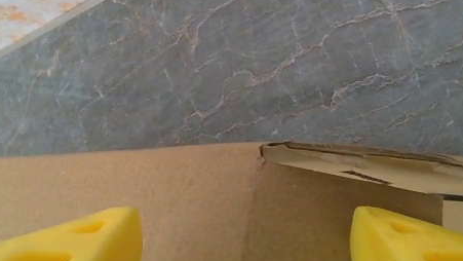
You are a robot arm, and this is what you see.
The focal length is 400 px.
Quick one: depth of the box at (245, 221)? [mm] Answer in a sentence. Judging by eye, the box is 95 mm from the camera.
